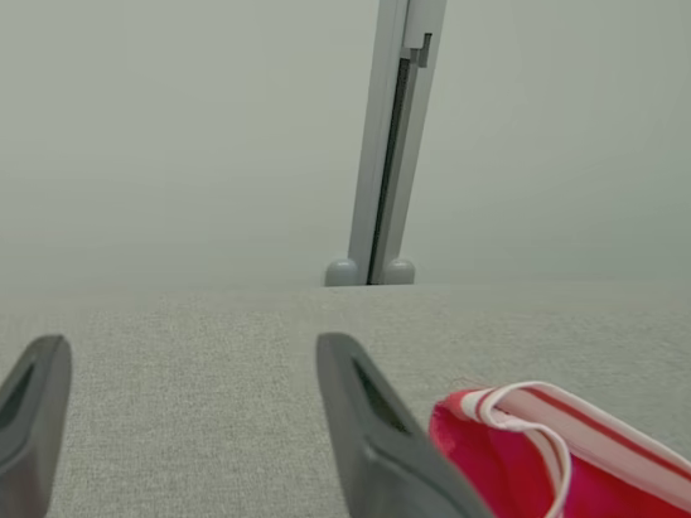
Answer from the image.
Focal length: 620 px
distance from camera to point (x=49, y=92)?
about 24.9 inches

Please report the distance between the lens and point (x=662, y=502).
about 8.5 inches

Tell me which of point (x=474, y=68) and point (x=203, y=379) is more distant from the lens.
point (x=474, y=68)

How far away from the viewer does point (x=289, y=179) sit?
about 29.4 inches

